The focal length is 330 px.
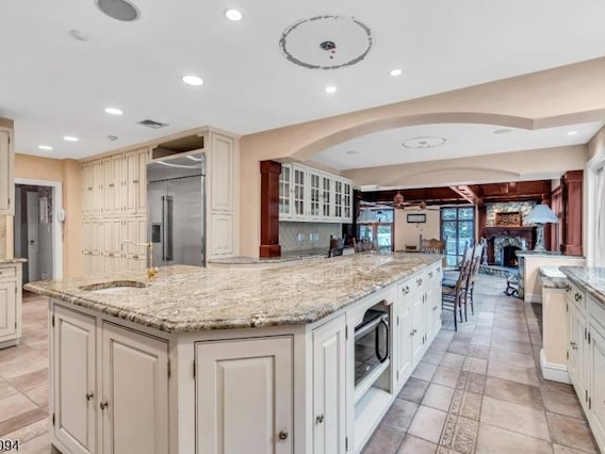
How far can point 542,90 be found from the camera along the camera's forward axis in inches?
104

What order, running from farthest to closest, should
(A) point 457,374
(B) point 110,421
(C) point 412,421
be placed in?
(A) point 457,374
(C) point 412,421
(B) point 110,421

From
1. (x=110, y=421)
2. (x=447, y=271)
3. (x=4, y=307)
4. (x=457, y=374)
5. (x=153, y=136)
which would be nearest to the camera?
(x=110, y=421)

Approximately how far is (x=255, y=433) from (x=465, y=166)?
5.65 meters

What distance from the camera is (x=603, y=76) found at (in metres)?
2.43

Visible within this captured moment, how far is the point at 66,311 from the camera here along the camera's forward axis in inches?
67.6

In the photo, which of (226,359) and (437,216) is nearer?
(226,359)

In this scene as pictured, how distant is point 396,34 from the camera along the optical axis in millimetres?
2154

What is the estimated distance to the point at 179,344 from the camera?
121cm

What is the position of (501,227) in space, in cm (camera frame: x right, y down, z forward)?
(670, 2, 1116)

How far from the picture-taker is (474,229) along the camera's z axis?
12.2 meters

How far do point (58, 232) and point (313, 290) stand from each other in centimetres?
600

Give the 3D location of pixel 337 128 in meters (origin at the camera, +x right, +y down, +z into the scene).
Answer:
(0.38, -1.08, 3.65)

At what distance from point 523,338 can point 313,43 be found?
151 inches

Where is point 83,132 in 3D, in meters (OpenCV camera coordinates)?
(-2.83, -1.22, 4.32)

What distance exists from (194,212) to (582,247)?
5597 millimetres

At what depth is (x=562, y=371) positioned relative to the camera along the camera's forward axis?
2686 mm

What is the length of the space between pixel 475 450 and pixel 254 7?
284cm

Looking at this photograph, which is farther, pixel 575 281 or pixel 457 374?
pixel 457 374

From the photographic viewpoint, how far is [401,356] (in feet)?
8.07

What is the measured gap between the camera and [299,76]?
8.98ft

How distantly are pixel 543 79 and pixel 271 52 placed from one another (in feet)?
7.10

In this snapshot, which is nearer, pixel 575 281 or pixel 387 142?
pixel 575 281
